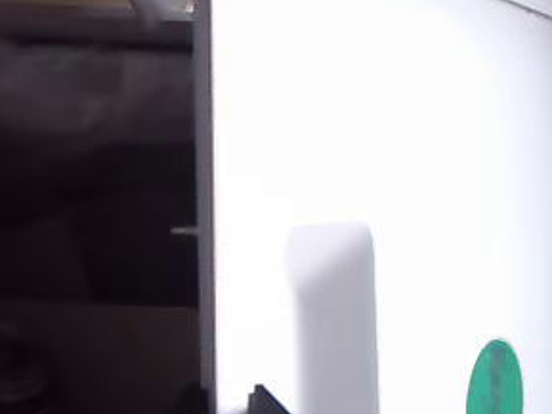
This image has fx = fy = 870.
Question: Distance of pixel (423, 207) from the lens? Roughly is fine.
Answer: That's 21 cm.

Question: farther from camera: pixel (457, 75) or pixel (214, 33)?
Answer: Pixel (457, 75) is deeper.

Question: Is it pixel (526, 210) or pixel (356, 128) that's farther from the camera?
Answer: Pixel (526, 210).

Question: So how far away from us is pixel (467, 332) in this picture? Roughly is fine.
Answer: It's 23 cm away.

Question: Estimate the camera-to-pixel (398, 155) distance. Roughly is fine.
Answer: Looks like 20 cm.

